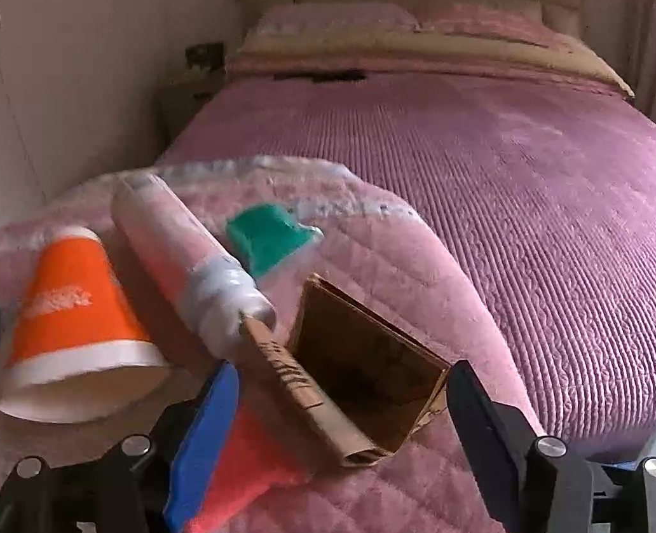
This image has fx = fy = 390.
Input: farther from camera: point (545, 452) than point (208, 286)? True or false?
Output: false
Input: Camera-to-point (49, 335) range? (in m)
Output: ~0.163 m
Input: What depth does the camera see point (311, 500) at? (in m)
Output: ~0.148 m
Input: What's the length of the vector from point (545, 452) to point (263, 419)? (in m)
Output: ~0.126 m
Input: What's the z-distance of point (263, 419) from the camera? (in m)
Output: ~0.164 m
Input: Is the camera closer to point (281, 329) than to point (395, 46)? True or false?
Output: true
